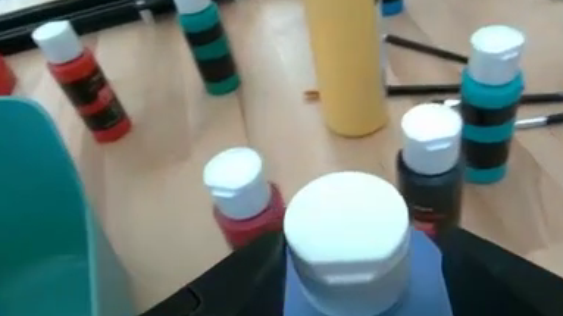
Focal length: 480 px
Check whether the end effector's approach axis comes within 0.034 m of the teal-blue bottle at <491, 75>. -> nope
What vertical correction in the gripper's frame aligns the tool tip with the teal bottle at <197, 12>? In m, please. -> up: 0.045 m
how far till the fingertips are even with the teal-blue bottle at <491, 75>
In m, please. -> approximately 0.163 m
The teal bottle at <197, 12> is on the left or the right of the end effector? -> left
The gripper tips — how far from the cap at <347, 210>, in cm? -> approximately 1.3 cm
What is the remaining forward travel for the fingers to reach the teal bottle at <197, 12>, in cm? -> approximately 29.6 cm
